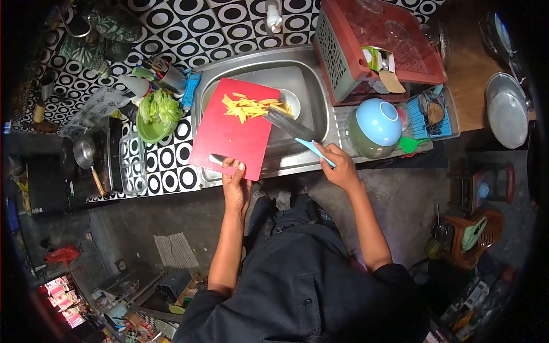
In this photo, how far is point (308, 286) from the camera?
216 mm

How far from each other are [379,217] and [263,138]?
155.6 cm

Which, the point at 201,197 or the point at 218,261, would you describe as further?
the point at 201,197

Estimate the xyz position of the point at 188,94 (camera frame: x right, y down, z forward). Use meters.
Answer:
(-0.342, -0.289, 0.610)

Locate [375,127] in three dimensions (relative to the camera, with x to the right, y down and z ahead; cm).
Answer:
(33.4, -12.6, 49.6)

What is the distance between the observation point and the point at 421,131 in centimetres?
50.4

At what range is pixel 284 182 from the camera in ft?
4.623

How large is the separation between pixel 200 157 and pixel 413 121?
31.61 inches

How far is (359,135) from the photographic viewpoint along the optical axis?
1.796 feet

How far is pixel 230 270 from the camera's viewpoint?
37.2cm

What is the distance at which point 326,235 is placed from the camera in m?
0.426

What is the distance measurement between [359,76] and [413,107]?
16.53 inches

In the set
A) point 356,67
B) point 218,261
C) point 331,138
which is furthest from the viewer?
point 331,138

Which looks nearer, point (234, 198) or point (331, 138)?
point (234, 198)

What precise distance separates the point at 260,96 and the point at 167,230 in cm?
170.2

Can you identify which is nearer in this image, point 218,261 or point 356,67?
point 356,67

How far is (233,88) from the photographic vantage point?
0.470 meters

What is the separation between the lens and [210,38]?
477 mm

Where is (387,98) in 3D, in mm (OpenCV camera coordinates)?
(465, -276, 569)

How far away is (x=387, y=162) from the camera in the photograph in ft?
2.161

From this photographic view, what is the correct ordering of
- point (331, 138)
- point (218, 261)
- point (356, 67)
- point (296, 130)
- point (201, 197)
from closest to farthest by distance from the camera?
point (356, 67) < point (218, 261) < point (296, 130) < point (331, 138) < point (201, 197)

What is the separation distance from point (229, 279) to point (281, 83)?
631mm

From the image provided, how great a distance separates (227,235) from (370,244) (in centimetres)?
36.2
